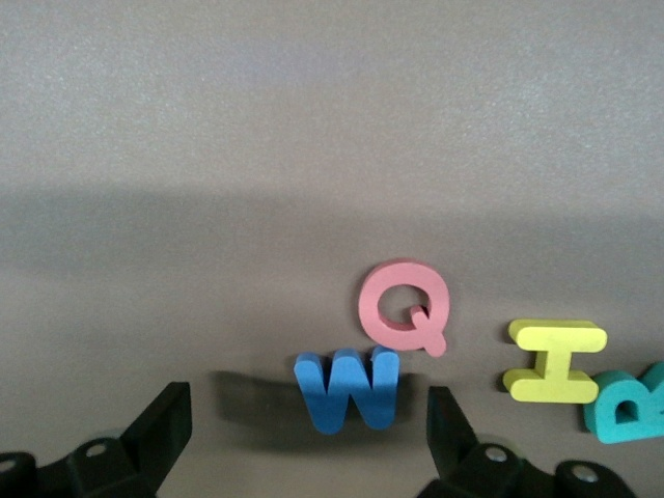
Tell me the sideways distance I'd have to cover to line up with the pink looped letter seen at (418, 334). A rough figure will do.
0.04 metres to the right
